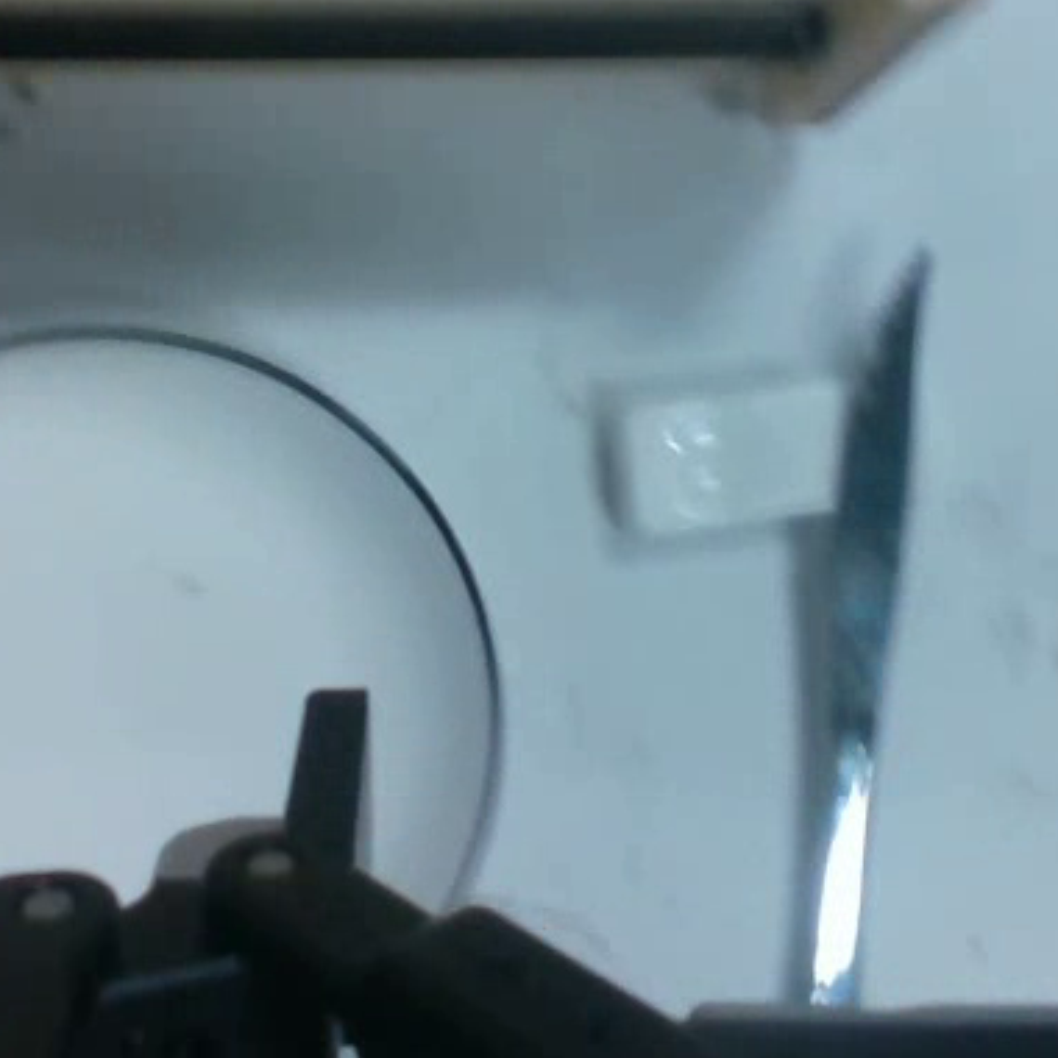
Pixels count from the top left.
Which way must the camera pan, left or right, for the knife at (x=864, y=558) to arrive at the middle of the frame?
right
Seen from the camera, is the motion right or left when the hand shifts sideways from where the knife at (x=864, y=558) is to where the white rest block at (x=705, y=460) is?
left
With the gripper at the image centre, which of its sides is less likely to bump the plate at (x=23, y=622), left or right?
right
